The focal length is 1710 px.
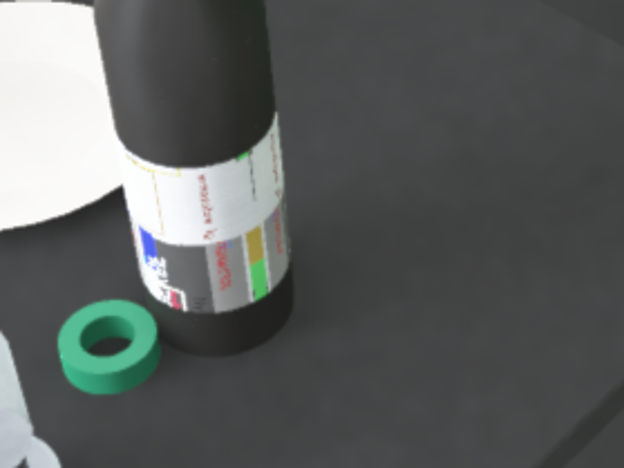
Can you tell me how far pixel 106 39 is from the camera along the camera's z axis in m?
0.889

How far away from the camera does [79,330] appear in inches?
40.90

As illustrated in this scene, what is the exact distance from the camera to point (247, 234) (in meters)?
0.977

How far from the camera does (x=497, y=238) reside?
3.587ft

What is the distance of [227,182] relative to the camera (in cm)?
94.3

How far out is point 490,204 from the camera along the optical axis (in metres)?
1.115

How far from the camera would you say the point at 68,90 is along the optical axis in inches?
47.74
